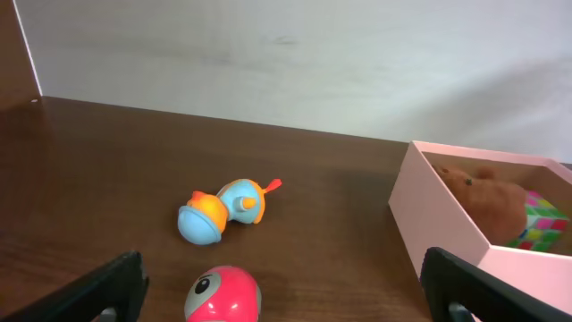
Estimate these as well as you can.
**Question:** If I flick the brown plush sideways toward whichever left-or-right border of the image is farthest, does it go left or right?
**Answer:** left

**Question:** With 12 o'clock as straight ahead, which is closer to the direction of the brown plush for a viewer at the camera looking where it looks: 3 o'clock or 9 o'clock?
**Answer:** 3 o'clock

